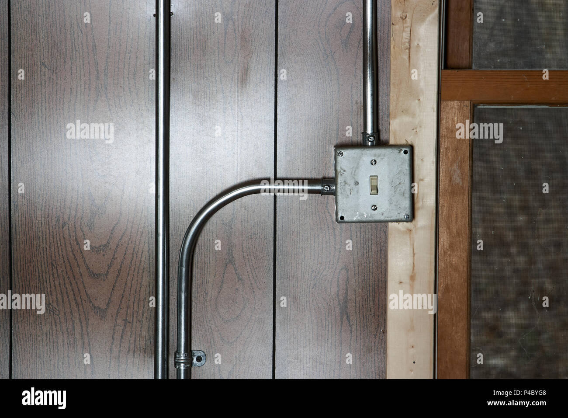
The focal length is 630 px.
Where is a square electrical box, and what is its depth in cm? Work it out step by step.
Location: (374, 183)
Edge pixels: (335, 202), (412, 165)
Apparent size = sqrt((412 - 335)**2 + (202 - 165)**2) = 85 px
True size ~ 11.3 cm
Depth = focal length * true size / apparent size = 630 * 11.3 / 85 = 83.8 cm
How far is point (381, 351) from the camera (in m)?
0.876
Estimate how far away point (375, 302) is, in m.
0.876
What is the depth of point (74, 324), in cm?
88.2
